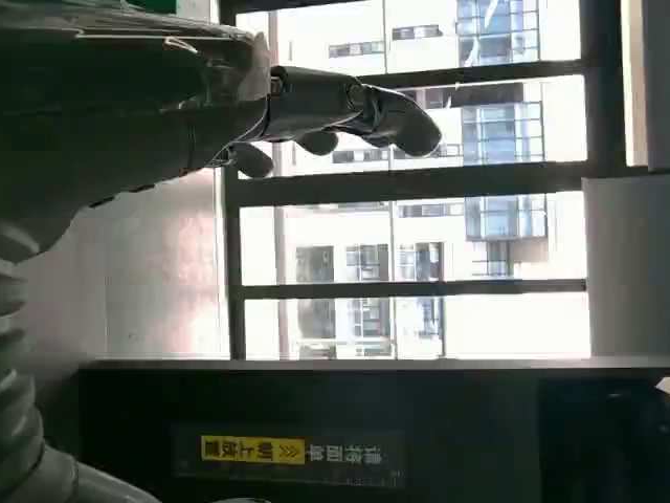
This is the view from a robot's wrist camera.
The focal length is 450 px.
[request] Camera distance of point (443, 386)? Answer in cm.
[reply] 36.1 cm
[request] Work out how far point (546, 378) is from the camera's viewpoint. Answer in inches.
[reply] 13.7 in
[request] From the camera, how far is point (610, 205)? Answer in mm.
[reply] 1649 mm
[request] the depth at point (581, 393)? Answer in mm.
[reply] 343 mm
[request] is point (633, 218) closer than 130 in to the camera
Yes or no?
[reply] yes
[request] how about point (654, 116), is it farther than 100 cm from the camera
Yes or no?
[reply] yes
